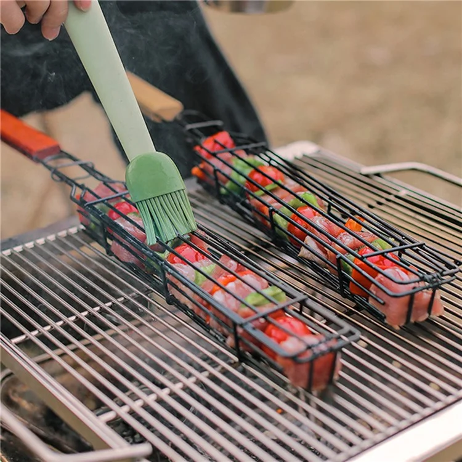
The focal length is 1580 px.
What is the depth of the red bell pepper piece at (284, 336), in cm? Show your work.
Opposite edges: (262, 350), (302, 321)
Actual size ≈ 3.3 cm
Size in pixels = √((302 - 262)² + (350 - 321)²) = 49 px
Depth = focal length · actual size / size in pixels = 1580 · 3.3 / 49 = 106.4 cm
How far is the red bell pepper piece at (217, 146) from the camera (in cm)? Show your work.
Opposite edges: (197, 152), (231, 137)
Actual size ≈ 3.1 cm
Size in pixels = √((231 - 197)² + (152 - 137)²) = 37 px
Depth = focal length · actual size / size in pixels = 1580 · 3.1 / 37 = 132.4 cm
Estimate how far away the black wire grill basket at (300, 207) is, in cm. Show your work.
Opposite edges: (180, 124), (461, 264)
Actual size ≈ 23.5 cm
Size in pixels = √((461 - 180)² + (264 - 124)²) = 314 px
Depth = focal length · actual size / size in pixels = 1580 · 23.5 / 314 = 118.2 cm
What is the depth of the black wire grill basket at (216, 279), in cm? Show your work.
Opposite edges: (100, 194), (338, 374)
Actual size ≈ 21.0 cm
Size in pixels = √((338 - 100)² + (374 - 194)²) = 298 px
Depth = focal length · actual size / size in pixels = 1580 · 21.0 / 298 = 111.3 cm
